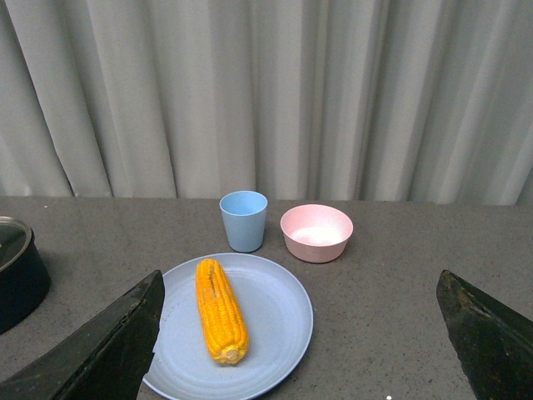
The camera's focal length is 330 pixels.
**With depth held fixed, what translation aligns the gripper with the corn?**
5.8 centimeters left, 23.1 centimeters down

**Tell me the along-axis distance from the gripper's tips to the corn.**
17.8 centimeters

